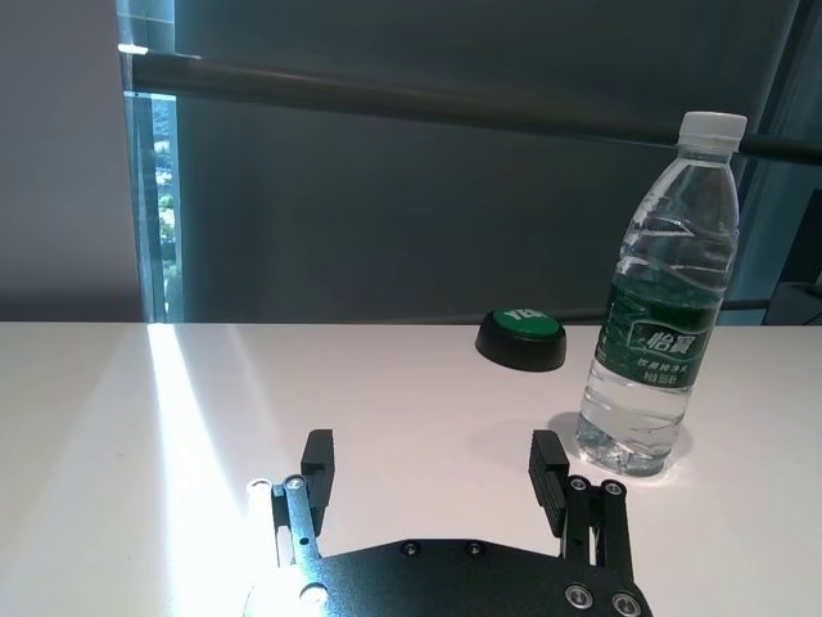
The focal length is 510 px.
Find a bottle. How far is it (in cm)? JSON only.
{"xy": [677, 251], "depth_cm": 28.5}
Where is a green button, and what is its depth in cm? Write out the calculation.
Pixel: (527, 321)
Opposite edges: (493, 317), (559, 327)
Apparent span = sqrt((559 - 493)**2 + (327 - 317)**2) = 67 px
True span ~ 6.4 cm
Depth = focal length * true span / apparent span = 510 * 6.4 / 67 = 48.7 cm
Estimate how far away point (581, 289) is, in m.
1.277
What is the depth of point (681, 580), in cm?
26.0
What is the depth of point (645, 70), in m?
1.122
